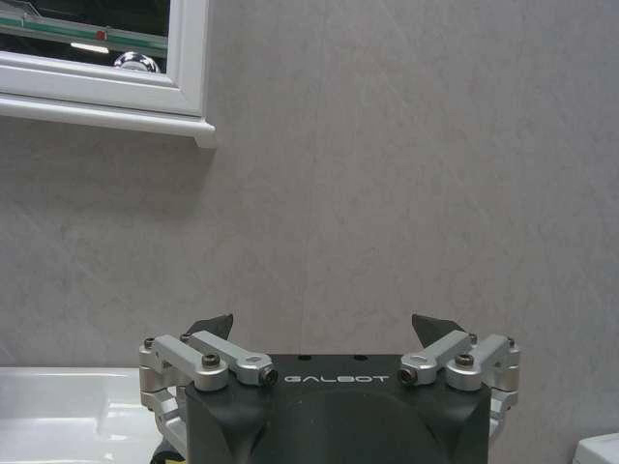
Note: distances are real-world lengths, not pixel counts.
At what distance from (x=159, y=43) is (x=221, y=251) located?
0.317 metres

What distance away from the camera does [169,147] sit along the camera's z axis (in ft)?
1.953

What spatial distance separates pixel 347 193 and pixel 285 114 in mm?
170

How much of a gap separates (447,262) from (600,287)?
0.351 meters

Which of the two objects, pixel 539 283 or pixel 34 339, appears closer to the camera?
pixel 34 339

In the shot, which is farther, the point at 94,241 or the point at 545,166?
the point at 545,166

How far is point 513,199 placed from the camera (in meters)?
0.716

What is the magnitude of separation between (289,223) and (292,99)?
209 mm

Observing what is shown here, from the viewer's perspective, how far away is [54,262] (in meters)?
0.571

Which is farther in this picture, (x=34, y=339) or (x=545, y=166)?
(x=545, y=166)

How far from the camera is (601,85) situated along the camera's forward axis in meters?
0.736

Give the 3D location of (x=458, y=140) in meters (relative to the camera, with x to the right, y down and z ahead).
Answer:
(0.284, -0.174, 0.688)

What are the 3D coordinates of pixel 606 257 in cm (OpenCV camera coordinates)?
(62.0, 4.7, 76.1)

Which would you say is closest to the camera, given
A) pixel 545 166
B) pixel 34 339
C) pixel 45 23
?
pixel 45 23

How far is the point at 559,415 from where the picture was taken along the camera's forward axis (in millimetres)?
760

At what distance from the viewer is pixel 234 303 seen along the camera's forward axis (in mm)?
634

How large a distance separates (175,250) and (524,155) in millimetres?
665

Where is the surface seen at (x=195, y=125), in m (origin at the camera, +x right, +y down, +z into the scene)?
(-0.143, -0.145, 0.495)

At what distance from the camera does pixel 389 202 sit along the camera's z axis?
2.204 feet

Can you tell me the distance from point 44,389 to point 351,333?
49.1 cm

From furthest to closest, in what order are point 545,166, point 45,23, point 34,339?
point 545,166
point 34,339
point 45,23

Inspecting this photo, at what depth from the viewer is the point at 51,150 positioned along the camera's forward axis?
56.1 cm

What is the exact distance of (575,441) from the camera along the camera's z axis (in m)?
0.769
